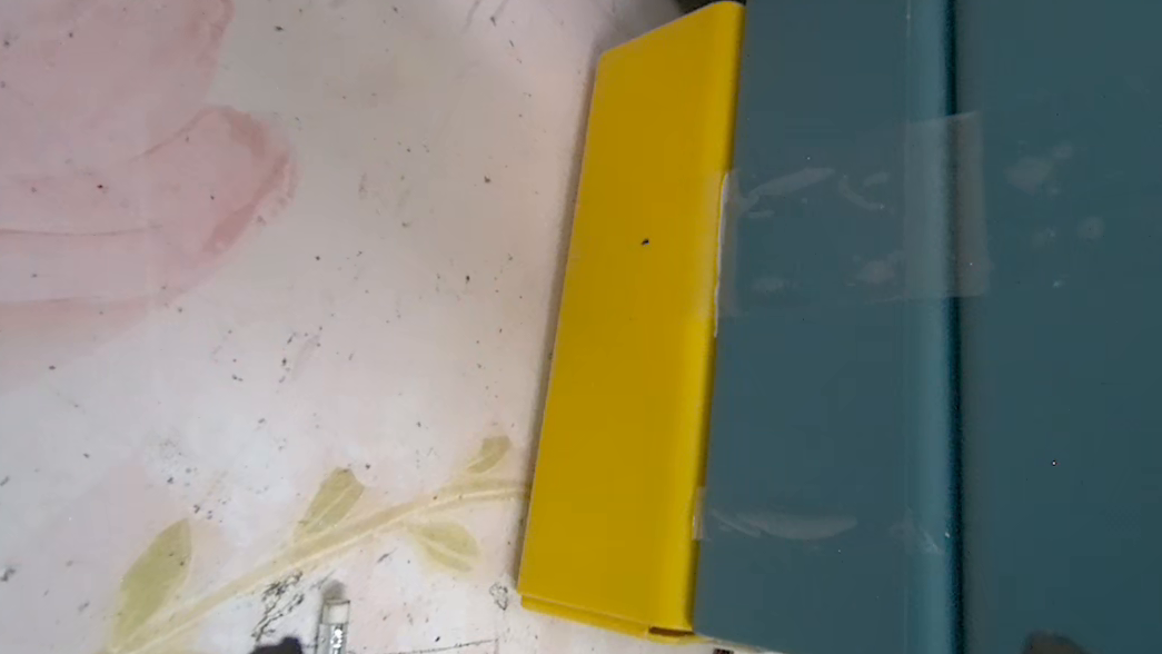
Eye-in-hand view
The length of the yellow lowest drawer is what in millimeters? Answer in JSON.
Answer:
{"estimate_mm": 202}
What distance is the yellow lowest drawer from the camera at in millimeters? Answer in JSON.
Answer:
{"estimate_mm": 256}
